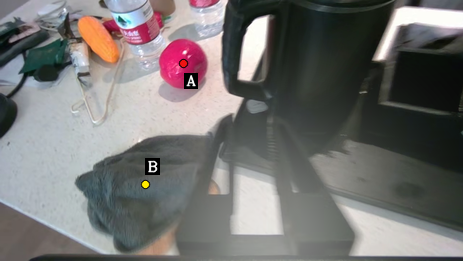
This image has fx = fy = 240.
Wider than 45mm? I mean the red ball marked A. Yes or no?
Yes
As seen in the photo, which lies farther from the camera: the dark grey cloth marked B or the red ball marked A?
The red ball
